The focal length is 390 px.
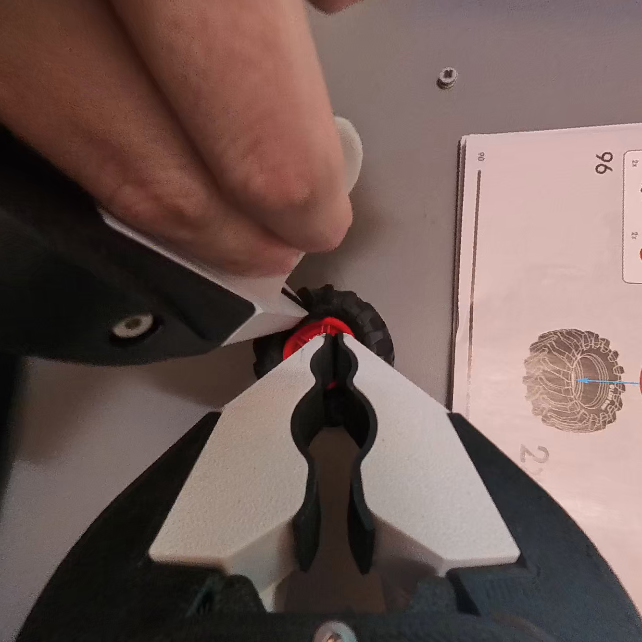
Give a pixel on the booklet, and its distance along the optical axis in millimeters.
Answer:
[622,363], 140 millimeters

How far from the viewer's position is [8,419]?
0.681ft

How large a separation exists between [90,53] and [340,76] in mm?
186

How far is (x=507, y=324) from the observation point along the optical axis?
154 millimetres

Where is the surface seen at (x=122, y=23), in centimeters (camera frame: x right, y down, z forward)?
(-2.1, -3.1, 4.7)

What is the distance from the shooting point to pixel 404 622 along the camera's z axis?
46 mm

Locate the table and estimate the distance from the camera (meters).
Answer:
(522,53), 0.186 meters

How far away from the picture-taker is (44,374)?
0.209m

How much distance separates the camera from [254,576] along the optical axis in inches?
2.46

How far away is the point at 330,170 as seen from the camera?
6.1cm

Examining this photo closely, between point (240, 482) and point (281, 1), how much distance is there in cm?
7.2

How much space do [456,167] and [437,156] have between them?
1.0 centimetres

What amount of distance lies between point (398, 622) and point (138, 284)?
59 millimetres

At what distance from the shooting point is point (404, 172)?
18.6cm

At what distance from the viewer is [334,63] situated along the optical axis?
209 mm

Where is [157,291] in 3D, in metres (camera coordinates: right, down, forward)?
(-0.027, -0.004, 0.066)
